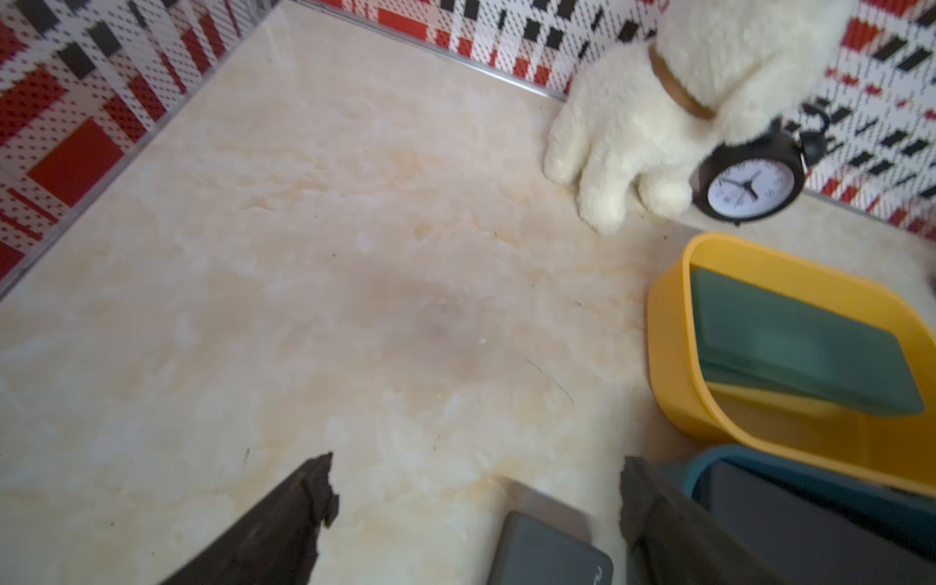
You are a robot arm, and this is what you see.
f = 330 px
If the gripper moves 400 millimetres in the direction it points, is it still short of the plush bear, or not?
no

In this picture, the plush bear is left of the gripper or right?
I'm going with right.

